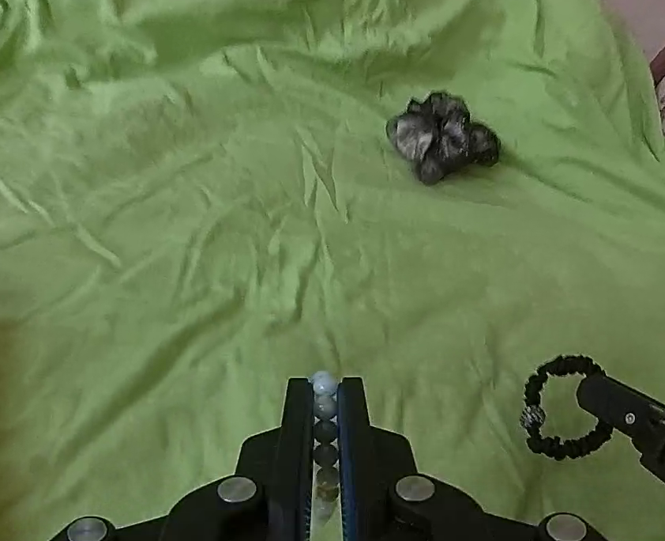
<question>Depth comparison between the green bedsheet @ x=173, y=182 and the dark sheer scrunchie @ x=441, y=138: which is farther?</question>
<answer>dark sheer scrunchie</answer>
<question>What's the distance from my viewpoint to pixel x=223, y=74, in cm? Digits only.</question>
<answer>41.5</answer>
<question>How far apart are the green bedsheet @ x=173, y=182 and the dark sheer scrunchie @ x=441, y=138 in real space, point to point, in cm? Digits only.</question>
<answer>22.8</answer>
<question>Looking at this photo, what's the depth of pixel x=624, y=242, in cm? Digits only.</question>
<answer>40.6</answer>
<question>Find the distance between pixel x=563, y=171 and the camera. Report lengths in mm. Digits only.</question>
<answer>446</answer>
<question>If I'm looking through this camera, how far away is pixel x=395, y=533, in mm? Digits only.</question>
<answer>72</answer>
